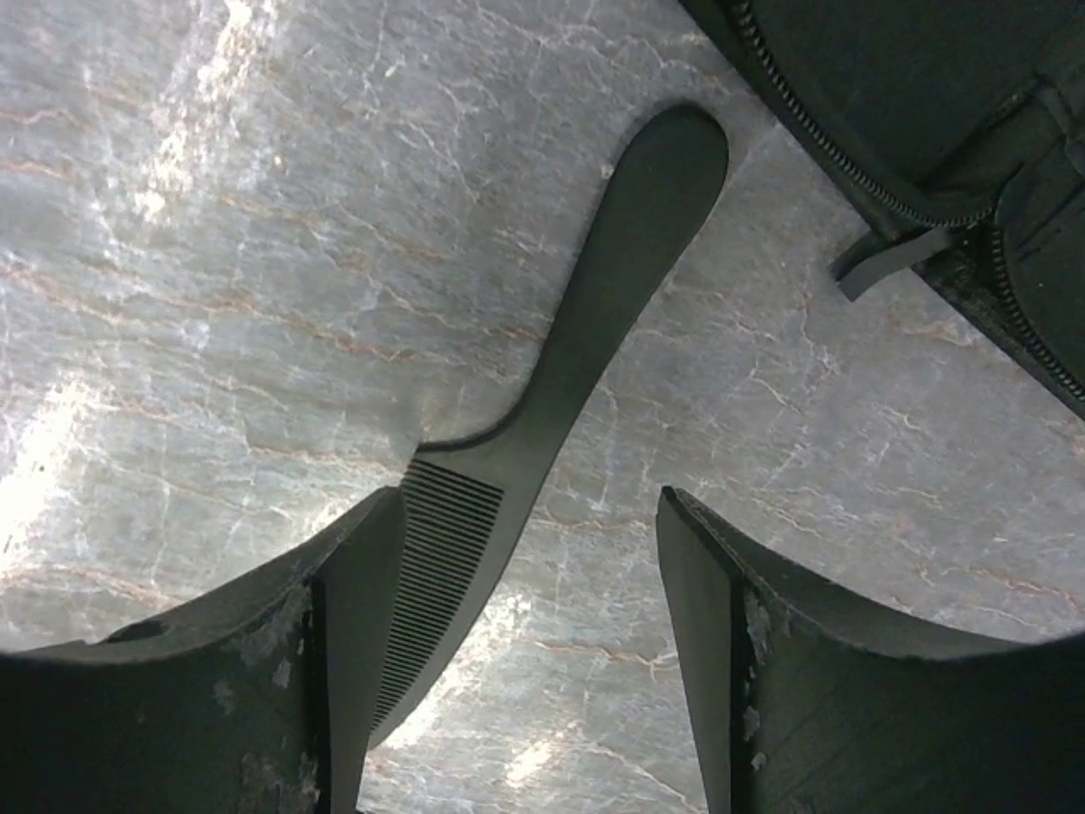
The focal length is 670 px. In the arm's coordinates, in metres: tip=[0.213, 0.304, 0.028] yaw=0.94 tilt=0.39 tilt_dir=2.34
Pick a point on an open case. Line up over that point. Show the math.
Open case: pixel (948, 153)
Spot straight below the gripper: (526, 461)
Gap right in the image: about 0.080 m
Gap up in the image: about 0.072 m
Image right, in the arm's axes = (cos(yaw), sin(yaw)) = (cos(0.94), sin(0.94)) = (0.590, 0.808)
Image up, in the arm's axes = (-sin(yaw), cos(yaw)) = (-0.808, 0.590)
Move = gap right * image right + gap up * image up = 0.080 * (0.590, 0.808) + 0.072 * (-0.808, 0.590) = (-0.011, 0.107) m
Target = tip + move = (0.213, 0.304) + (-0.011, 0.107) = (0.202, 0.411) m
Length of the move = sqrt((-0.011)^2 + 0.107^2) = 0.108 m
Lined up to begin with (within 0.02 m)? 0.108 >= 0.02, so no
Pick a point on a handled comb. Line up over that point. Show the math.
Handled comb: pixel (560, 390)
Spot straight below the gripper: (526, 461)
Gap right in the image: about 0.007 m
Gap up in the image: about 0.019 m
Image right, in the arm's axes = (cos(yaw), sin(yaw)) = (cos(0.94), sin(0.94)) = (0.590, 0.808)
Image up, in the arm's axes = (-sin(yaw), cos(yaw)) = (-0.808, 0.590)
Move = gap right * image right + gap up * image up = 0.007 * (0.590, 0.808) + 0.019 * (-0.808, 0.590) = (-0.011, 0.017) m
Target = tip + move = (0.213, 0.304) + (-0.011, 0.017) = (0.202, 0.321) m
Length of the move = sqrt((-0.011)^2 + 0.017^2) = 0.02025 m
Lined up to begin with (within 0.02 m)? 0.02025 >= 0.02, so no
